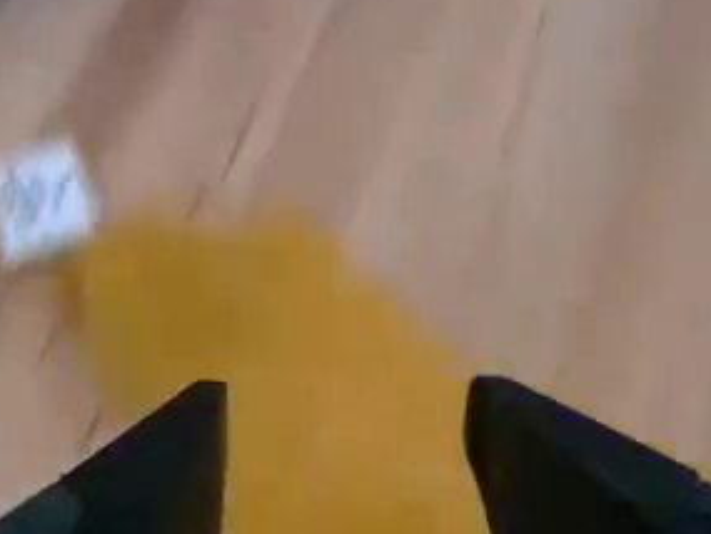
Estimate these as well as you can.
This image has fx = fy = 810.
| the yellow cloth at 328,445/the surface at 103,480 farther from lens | the yellow cloth at 328,445 |
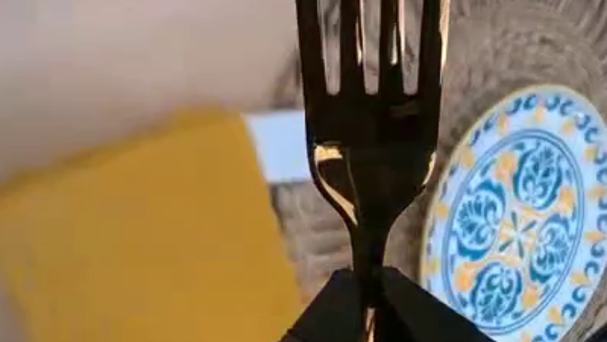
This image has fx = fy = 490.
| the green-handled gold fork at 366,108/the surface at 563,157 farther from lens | the surface at 563,157 |
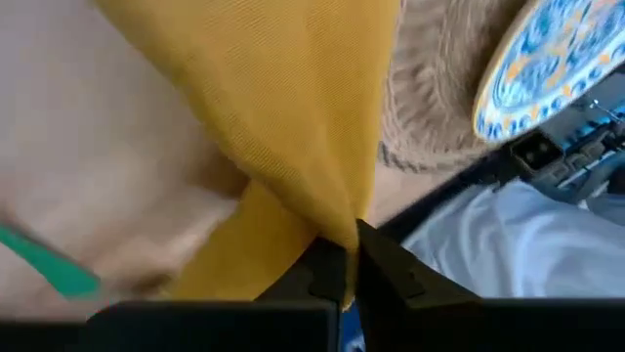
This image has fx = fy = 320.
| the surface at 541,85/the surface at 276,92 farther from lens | the surface at 541,85 |
